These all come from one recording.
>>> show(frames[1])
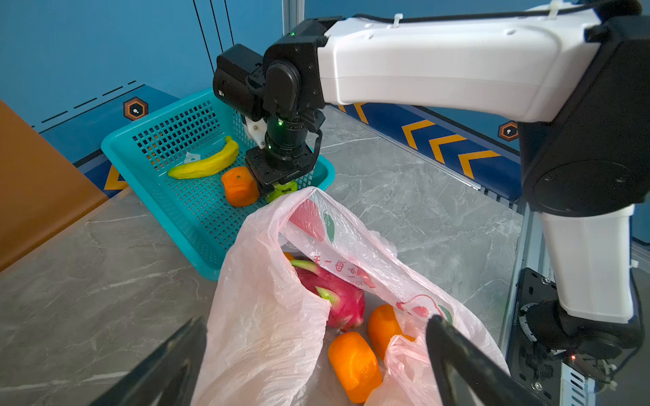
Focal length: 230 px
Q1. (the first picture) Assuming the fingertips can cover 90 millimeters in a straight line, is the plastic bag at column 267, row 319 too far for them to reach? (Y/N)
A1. Y

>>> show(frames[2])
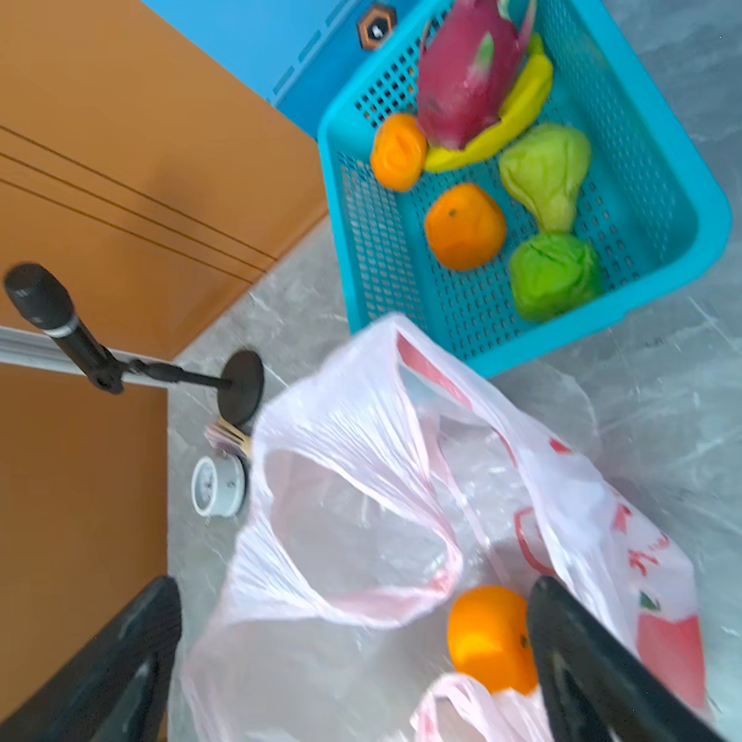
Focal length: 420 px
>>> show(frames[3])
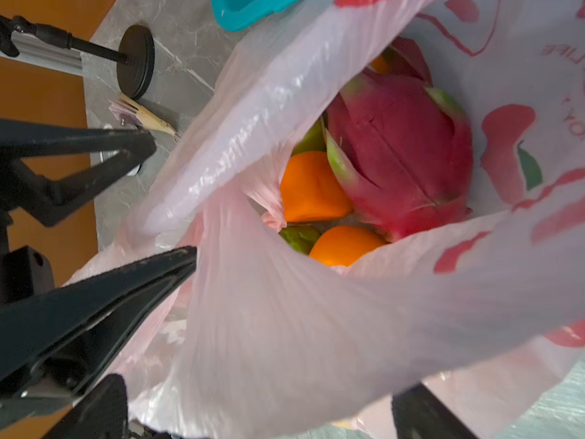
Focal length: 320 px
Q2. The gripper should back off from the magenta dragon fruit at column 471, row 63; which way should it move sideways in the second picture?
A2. left

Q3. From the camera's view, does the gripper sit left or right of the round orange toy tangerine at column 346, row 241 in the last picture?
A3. left

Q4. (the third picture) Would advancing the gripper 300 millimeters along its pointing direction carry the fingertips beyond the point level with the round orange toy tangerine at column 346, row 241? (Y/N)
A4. Y

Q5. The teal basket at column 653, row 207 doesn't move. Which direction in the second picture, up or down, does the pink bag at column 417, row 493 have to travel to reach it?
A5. up

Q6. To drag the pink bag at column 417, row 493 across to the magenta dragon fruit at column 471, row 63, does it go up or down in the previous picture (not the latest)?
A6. up

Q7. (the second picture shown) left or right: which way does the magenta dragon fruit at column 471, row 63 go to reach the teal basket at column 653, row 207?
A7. right

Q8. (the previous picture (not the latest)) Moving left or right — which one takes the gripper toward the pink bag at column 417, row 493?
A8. right

